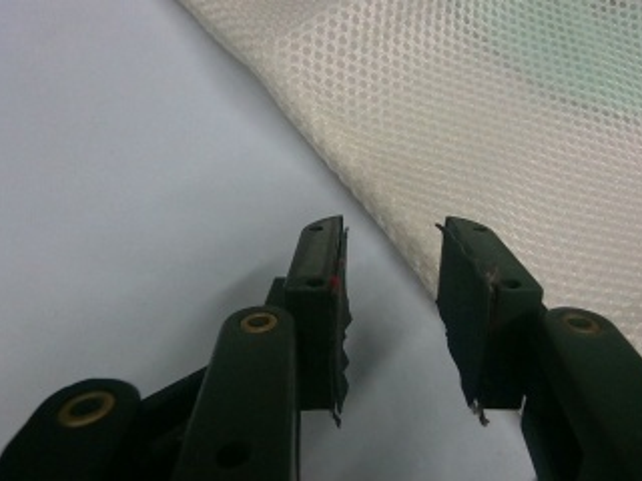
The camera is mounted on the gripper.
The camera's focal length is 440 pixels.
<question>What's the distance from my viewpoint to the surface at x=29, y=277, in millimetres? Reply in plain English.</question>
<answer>The surface at x=29, y=277 is at a depth of 131 millimetres.</answer>
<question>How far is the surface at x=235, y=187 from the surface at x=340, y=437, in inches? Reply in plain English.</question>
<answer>The real-world distance between the surface at x=235, y=187 and the surface at x=340, y=437 is approximately 3.3 inches.</answer>
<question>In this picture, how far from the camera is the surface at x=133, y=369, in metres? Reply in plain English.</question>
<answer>The range from the camera to the surface at x=133, y=369 is 0.121 metres.</answer>
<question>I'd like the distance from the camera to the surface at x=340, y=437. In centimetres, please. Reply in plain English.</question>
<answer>The distance between the lens and the surface at x=340, y=437 is 11.4 centimetres.</answer>
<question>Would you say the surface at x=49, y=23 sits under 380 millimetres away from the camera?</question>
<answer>Yes.</answer>
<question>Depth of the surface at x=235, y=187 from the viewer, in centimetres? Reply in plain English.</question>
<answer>The surface at x=235, y=187 lies at roughly 14.5 centimetres from the camera.</answer>
